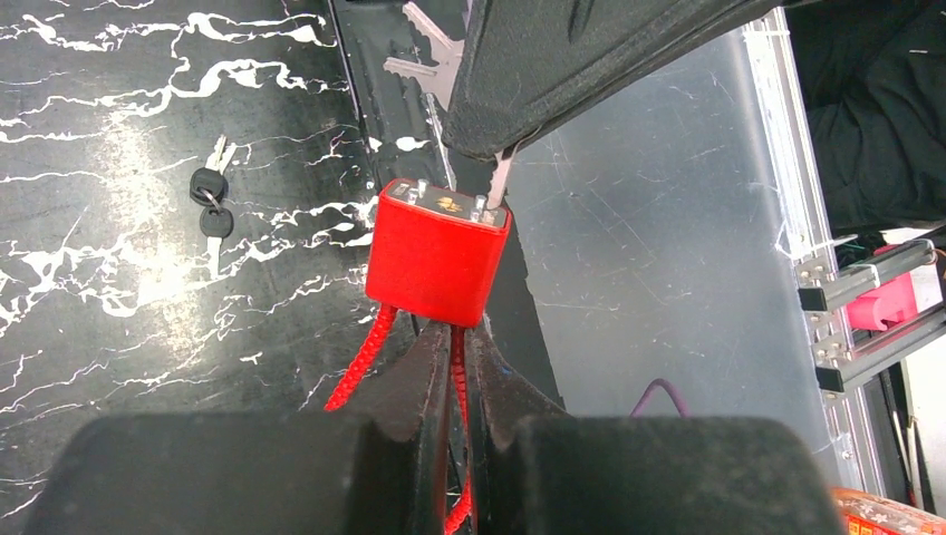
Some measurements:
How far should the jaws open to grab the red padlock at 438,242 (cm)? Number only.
3.2
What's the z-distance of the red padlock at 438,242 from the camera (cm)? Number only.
11.9
